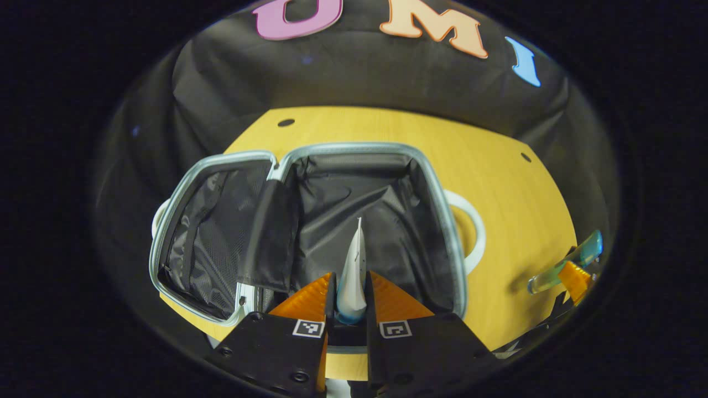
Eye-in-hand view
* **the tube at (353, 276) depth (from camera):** 4.3 inches
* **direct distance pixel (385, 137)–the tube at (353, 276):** 15.5 inches
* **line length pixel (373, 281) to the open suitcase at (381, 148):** 8.6 inches
